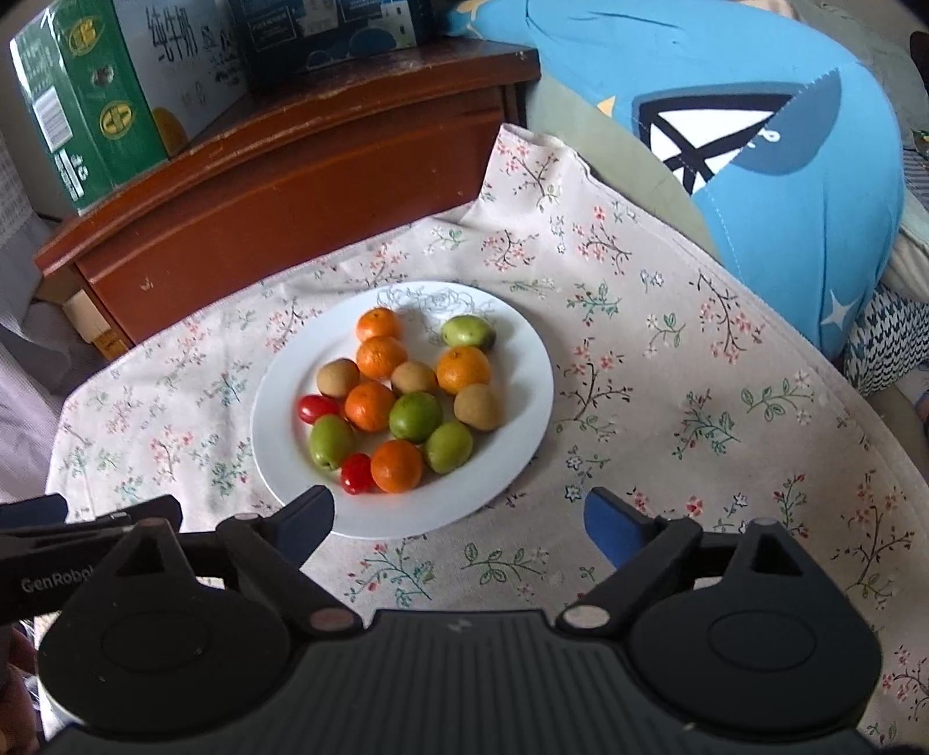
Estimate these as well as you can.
- Suppose a drawer is sized exactly for the white plate seen at column 524, row 381. Could the green fruit seen at column 450, row 446 go in it?
[a] yes
[b] no
- [a] yes
- Claim one: the white plate seen at column 524, row 381 is longer than the green fruit seen at column 450, row 446. Claim two: the white plate seen at column 524, row 381 is shorter than the green fruit seen at column 450, row 446. Which one can be rejected, claim two or claim one?
[a] claim two
[b] claim one
- [a] claim two
